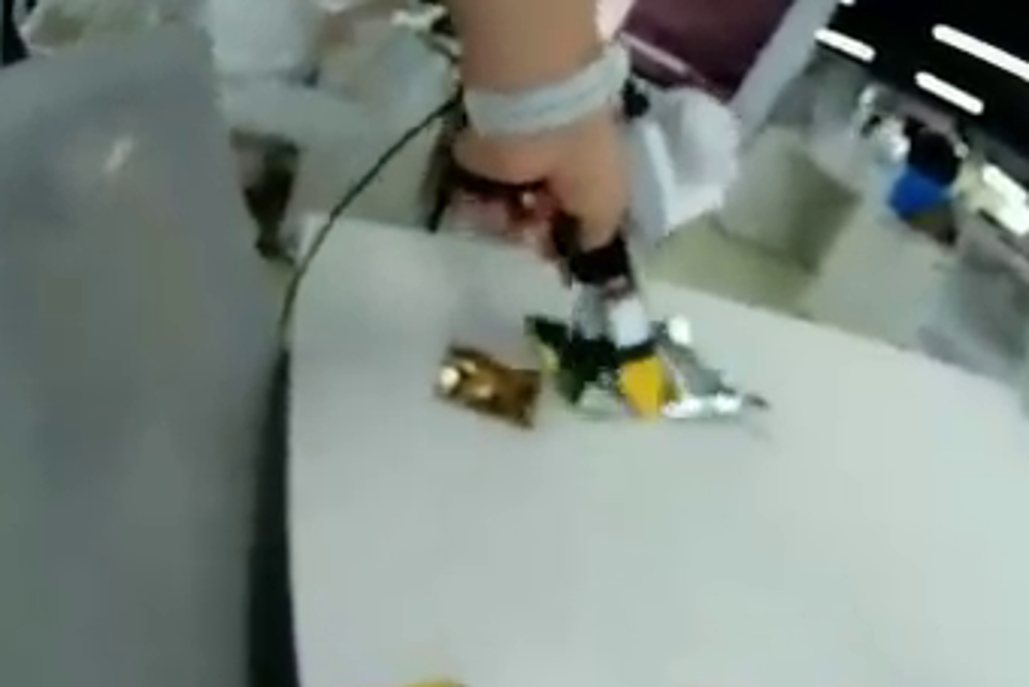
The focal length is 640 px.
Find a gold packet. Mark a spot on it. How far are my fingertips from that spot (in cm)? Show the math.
Where the fingertips would meet: at (617, 662), depth ≈ 12.8 cm
Gold packet: at (473, 382), depth ≈ 38.7 cm
Forward = object depth - fingertip depth = 38.7 - 12.8 = 25.9 cm
Right of the fingertips ≈ -6.6 cm
Down from the fingertips ≈ -6.6 cm
Distance = √(forward² + right² + down²) = √(25.9² + (-6.6)² + (-6.6)²) = 27.5 cm
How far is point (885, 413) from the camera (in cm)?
63.0
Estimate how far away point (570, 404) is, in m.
0.412
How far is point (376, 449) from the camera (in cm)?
31.6
